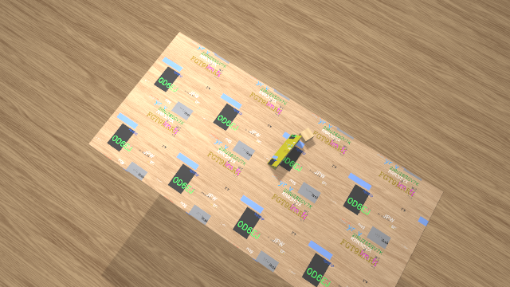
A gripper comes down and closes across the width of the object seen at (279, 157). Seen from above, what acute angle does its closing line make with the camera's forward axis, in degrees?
50

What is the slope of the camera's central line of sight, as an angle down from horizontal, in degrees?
76

